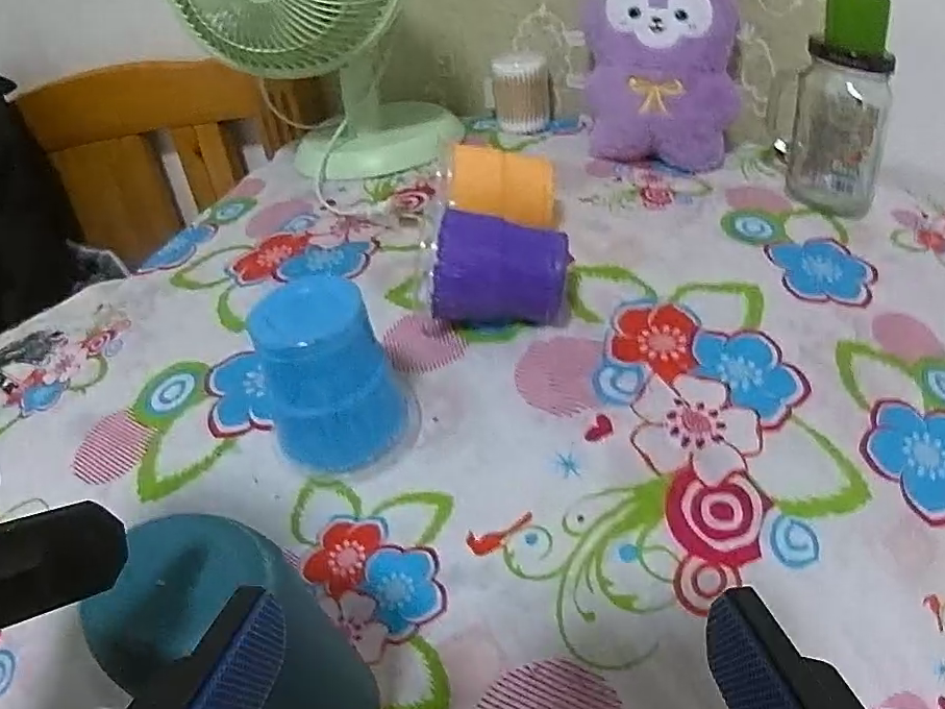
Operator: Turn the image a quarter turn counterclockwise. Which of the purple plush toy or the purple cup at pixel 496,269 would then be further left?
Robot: The purple plush toy.
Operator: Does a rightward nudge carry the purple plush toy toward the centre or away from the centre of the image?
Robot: Away from the centre.
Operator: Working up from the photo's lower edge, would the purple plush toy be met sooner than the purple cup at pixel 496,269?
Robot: No.
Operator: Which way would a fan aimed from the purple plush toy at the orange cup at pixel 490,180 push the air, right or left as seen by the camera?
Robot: Left.
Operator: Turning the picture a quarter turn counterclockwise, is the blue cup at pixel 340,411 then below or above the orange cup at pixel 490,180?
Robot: Below.
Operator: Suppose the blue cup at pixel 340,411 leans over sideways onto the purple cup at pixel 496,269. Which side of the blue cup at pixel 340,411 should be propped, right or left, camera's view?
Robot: Right.
